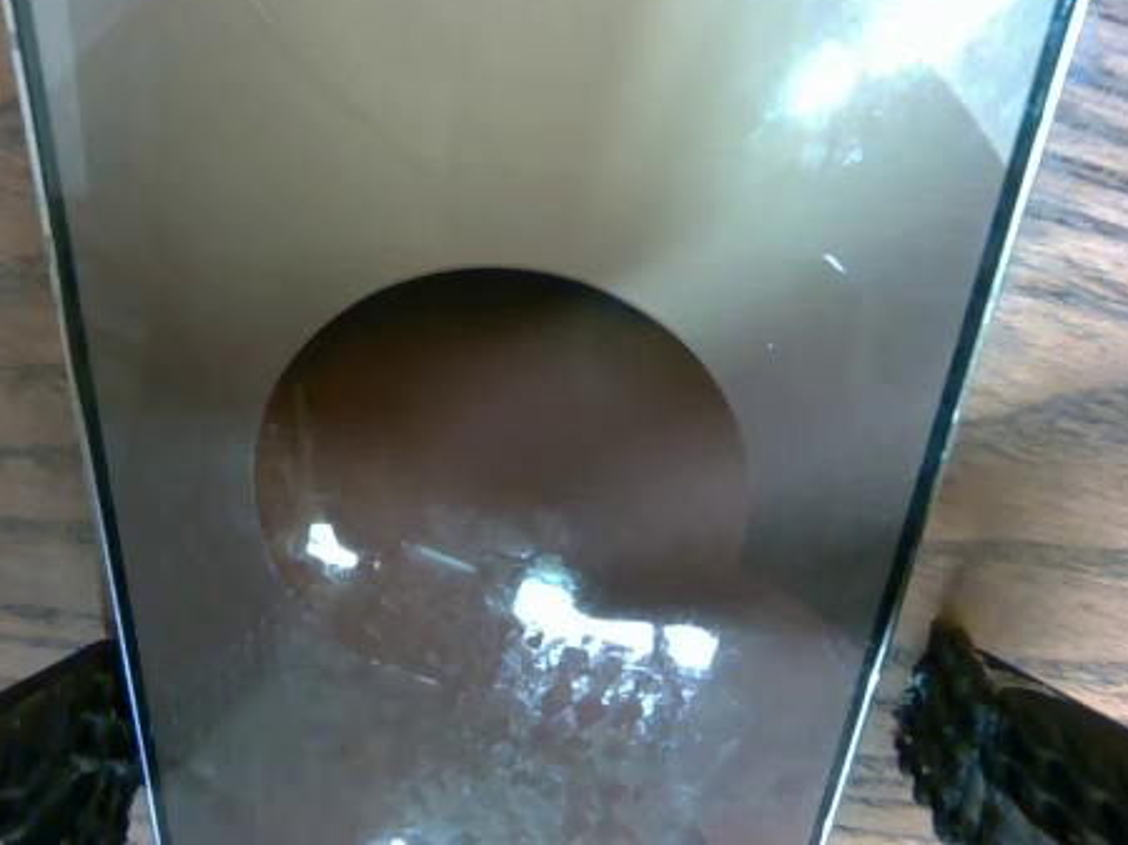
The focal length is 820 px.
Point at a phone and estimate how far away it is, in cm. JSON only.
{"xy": [527, 216], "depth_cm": 6.9}
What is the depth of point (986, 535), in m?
0.09
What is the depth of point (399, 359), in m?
0.07
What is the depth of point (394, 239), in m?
0.07
